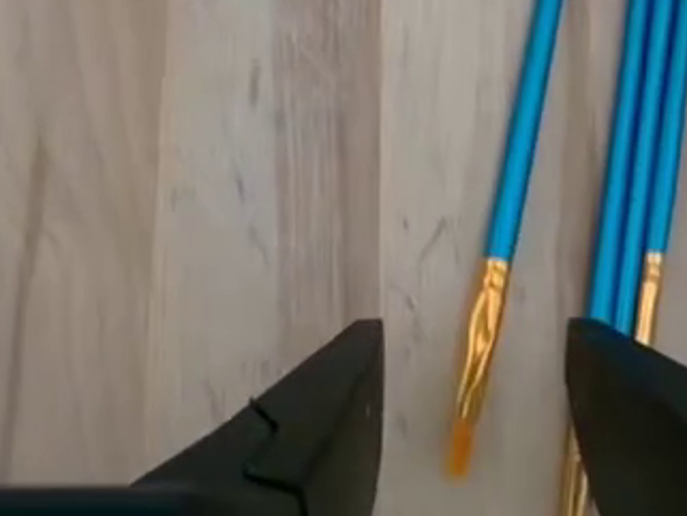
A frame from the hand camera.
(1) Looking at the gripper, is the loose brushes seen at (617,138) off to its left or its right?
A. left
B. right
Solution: B
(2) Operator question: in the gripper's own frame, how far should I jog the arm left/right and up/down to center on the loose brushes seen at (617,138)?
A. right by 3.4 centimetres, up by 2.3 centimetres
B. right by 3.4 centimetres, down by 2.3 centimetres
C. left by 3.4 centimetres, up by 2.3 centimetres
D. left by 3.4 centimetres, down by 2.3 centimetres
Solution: A
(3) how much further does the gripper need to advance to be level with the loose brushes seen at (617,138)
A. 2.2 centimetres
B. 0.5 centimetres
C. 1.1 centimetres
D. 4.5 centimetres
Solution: D
